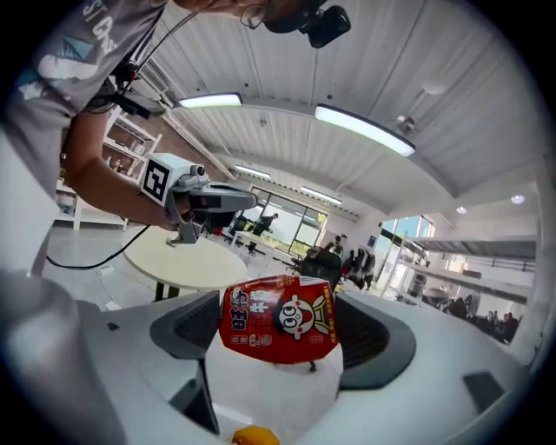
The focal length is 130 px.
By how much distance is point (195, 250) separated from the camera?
3.363ft

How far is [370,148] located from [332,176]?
1.395 metres

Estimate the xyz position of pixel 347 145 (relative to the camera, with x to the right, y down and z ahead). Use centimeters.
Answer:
(124.9, -139.7, 189.4)

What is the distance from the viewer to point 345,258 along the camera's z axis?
4882 mm

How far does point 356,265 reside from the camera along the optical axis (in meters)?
4.694

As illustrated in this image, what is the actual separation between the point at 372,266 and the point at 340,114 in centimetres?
550.8

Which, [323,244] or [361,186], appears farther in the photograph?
[323,244]

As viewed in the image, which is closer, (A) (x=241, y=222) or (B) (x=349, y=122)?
(B) (x=349, y=122)

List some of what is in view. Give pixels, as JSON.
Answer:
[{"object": "glossy red snack packet", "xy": [278, 319]}]

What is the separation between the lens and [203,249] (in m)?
1.159

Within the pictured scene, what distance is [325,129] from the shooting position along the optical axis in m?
1.769

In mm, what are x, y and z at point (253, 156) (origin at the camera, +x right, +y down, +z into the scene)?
(-658, -2091, 3600)

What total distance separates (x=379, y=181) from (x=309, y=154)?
1642 mm

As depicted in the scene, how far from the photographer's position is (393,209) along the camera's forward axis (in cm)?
292.8

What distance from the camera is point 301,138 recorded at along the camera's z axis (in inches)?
88.25

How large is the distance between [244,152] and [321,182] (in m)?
2.415

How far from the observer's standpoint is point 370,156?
6.040 feet

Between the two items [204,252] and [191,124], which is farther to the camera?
[191,124]
